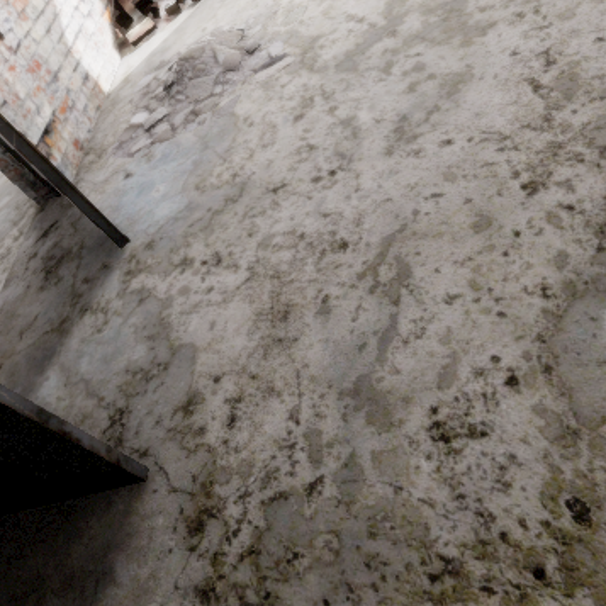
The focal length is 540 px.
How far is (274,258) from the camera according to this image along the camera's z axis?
2.32 meters

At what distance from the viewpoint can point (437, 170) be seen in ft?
7.13

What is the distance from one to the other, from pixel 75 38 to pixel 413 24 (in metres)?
2.99

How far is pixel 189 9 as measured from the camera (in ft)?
16.5

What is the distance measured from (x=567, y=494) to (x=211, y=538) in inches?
40.3

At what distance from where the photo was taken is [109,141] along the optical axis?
13.3 feet

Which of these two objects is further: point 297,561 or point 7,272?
point 7,272

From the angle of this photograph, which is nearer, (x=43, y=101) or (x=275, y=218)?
(x=275, y=218)

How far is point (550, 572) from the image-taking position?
1.18 m

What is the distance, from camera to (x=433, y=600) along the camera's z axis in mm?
1248

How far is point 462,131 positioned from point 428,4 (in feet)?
3.84

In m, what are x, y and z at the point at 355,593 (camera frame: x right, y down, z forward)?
(0.13, 0.75, 1.34)

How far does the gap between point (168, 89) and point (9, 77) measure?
102cm

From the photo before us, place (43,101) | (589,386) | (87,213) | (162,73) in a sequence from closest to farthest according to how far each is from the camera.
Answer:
(589,386)
(87,213)
(43,101)
(162,73)

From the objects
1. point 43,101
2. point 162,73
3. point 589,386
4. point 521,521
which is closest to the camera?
point 521,521

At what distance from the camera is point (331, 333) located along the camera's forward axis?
6.28 ft

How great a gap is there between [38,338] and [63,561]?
134 cm

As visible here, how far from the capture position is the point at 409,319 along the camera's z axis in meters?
1.79

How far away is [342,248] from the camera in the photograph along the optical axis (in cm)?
216

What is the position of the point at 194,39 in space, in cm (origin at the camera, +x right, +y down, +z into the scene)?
(-86, -206, 447)

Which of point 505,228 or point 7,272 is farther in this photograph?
point 7,272

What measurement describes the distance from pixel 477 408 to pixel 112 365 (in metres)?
1.61

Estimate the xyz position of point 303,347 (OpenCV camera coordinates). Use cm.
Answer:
(0, 17, 194)
